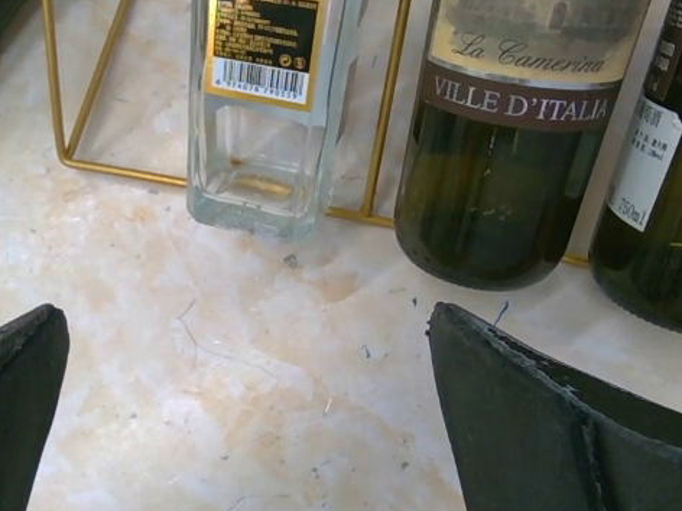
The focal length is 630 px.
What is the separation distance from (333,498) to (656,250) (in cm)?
17.3

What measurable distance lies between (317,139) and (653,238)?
0.133m

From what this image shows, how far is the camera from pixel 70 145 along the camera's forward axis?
1.098 feet

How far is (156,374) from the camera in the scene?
309 millimetres

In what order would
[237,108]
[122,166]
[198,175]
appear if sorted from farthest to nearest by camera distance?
[122,166]
[198,175]
[237,108]

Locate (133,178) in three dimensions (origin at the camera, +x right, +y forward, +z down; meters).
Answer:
(-0.113, 0.330, -0.042)

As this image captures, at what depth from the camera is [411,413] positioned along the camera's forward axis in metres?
0.301

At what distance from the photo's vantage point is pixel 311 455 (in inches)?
11.74

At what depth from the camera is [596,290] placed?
31.1 cm

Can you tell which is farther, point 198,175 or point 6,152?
point 6,152

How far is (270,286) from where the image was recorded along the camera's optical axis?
317mm

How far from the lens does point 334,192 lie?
1.073 feet

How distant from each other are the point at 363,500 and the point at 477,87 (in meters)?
0.188

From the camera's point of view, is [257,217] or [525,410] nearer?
[525,410]

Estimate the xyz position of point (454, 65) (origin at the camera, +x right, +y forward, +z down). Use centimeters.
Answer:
(4.0, 23.0, -6.9)

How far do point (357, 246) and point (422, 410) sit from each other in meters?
0.085

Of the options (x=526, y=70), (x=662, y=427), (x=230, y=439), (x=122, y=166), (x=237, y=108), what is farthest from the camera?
(x=122, y=166)

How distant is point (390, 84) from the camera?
0.282 m

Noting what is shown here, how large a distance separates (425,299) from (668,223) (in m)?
0.110

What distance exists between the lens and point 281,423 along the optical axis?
0.990 ft

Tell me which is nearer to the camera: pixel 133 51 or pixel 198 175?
pixel 198 175

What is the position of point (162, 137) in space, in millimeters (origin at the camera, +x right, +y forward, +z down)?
(-100, 339, -66)

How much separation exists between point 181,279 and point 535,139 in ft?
0.605
